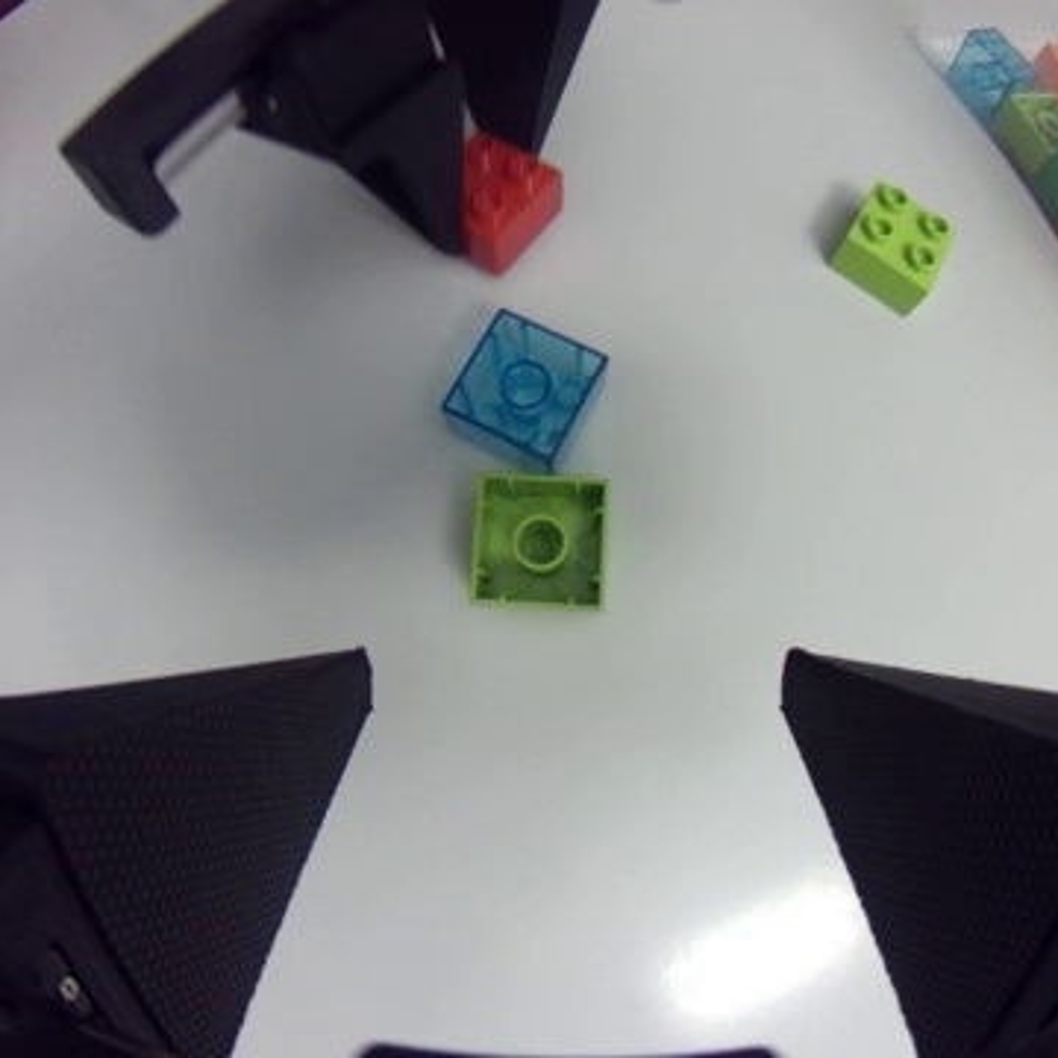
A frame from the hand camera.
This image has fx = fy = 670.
To reach the lime-green brick at pixel (894,245), does the translucent blue brick at pixel (524,392) need to go left or right, judging by the image? Format: JSON
=> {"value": "right"}
left or right: which way does the translucent blue brick at pixel (524,392) go to reach the lime green brick at pixel (1033,121)? Format: JSON
=> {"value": "right"}
With an aperture of 0.02 meters, is the gripper too narrow for the translucent blue brick at pixel (524,392)? Format: JSON
=> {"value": true}
which way does the lime green brick at pixel (1033,121) move in the image to get to the translucent blue brick at pixel (524,392), up or down? Format: JSON
=> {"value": "down"}
